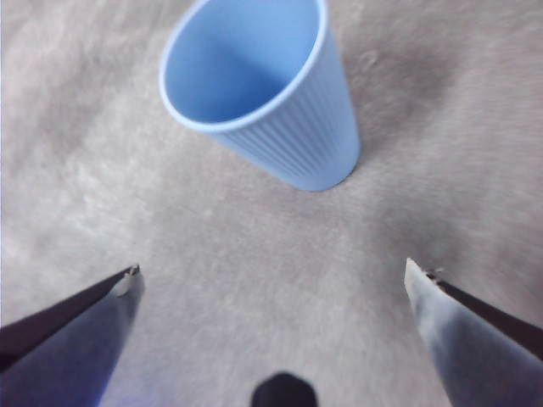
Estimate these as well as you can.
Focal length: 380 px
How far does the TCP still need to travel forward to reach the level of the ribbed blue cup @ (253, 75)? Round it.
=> The ribbed blue cup @ (253, 75) is 0.13m ahead.
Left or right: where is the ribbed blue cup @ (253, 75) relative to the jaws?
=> For the ribbed blue cup @ (253, 75), it's left.
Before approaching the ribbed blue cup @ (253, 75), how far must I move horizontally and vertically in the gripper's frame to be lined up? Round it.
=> It's 0.01m to the left and 0.06m up in the gripper's frame.
